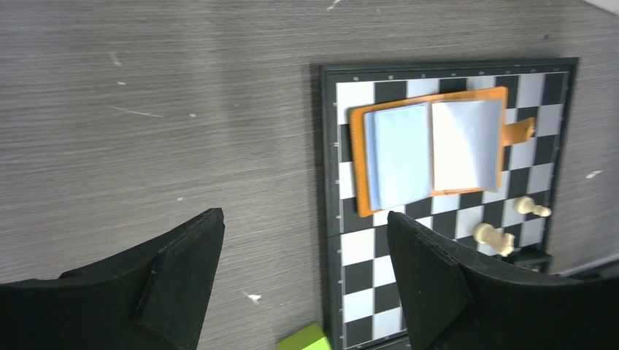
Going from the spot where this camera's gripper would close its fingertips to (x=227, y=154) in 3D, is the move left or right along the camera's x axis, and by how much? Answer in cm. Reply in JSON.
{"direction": "left", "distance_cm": 6.9}

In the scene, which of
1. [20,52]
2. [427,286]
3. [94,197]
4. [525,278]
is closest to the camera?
[525,278]

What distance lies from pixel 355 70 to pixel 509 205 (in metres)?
0.260

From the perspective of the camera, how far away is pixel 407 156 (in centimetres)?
30.1

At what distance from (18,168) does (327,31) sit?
0.267 metres

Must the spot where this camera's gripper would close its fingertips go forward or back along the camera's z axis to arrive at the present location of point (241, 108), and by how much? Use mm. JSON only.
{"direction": "forward", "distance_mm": 123}

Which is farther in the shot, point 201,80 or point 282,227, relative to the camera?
point 282,227

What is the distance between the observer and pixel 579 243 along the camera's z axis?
479mm

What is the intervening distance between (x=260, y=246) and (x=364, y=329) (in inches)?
6.18

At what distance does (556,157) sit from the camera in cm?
38.4

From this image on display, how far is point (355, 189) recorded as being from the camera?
304 mm

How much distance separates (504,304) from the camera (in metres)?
0.060

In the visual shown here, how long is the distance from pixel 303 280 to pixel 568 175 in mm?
394

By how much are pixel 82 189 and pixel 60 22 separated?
0.402 ft

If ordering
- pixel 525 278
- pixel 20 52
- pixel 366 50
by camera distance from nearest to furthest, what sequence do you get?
pixel 525 278
pixel 20 52
pixel 366 50

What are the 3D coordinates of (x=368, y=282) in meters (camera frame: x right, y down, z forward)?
(0.063, 0.114, 0.337)

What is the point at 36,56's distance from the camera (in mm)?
220

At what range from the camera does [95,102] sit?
9.35 inches

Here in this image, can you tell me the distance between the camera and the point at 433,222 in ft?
1.134

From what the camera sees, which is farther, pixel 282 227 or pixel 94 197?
pixel 282 227

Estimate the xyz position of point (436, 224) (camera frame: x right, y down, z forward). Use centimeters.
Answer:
(14.0, 5.4, 34.7)

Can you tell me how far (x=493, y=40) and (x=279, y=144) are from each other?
25.9 cm

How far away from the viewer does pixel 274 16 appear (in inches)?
10.36

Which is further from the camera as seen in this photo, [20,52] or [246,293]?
[246,293]

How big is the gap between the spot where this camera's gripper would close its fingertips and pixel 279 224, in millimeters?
166

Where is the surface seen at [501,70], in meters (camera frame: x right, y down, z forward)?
(0.201, -0.110, 0.326)

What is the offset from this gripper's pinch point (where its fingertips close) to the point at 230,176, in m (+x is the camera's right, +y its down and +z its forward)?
(-0.068, -0.018, 0.135)
